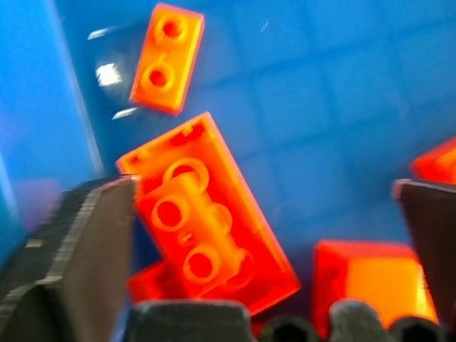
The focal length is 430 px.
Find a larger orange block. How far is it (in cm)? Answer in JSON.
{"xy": [174, 32], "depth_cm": 13.8}
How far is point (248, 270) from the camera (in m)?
0.13
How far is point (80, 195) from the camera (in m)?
0.08
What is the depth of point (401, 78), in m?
0.15
